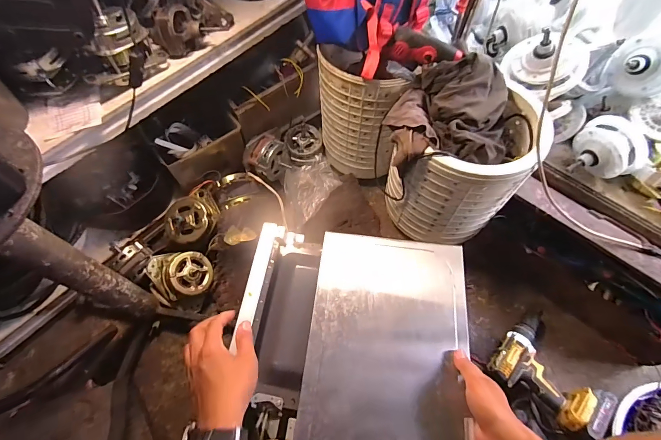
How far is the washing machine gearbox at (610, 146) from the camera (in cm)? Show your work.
Opposite edges: (571, 146), (649, 146)
Actual size ≈ 17.6 cm
Size in the image = 649 - 571 = 78 px
Focal length ≈ 340 px
Distance from the camera = focal length × actual size / size in the image = 340 × 17.6 / 78 = 76.7 cm
